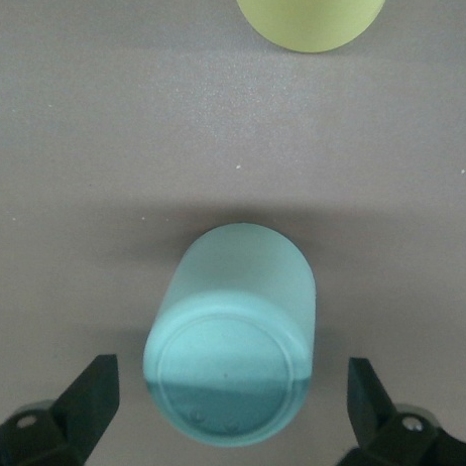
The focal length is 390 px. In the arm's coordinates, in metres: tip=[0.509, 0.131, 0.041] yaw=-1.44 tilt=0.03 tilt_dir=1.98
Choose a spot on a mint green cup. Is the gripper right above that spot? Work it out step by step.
Mint green cup: at (230, 360)
Going straight down, the gripper lands at: (237, 367)
Gap right in the image ≈ 0.001 m
Gap up in the image ≈ 0.022 m
Image right, in the arm's axes = (cos(yaw), sin(yaw)) = (cos(-1.44), sin(-1.44)) = (0.130, -0.991)
Image up, in the arm's axes = (-sin(yaw), cos(yaw)) = (0.991, 0.130)
Move = gap right * image right + gap up * image up = 0.001 * (0.130, -0.991) + 0.022 * (0.991, 0.130) = (0.022, 0.002) m
New position = tip + move = (0.509, 0.131) + (0.022, 0.002) = (0.531, 0.133) m
Distance to move = sqrt(0.022^2 + 0.002^2) = 0.022 m
Lined up (within 0.02 m)? 0.022 >= 0.02, so no
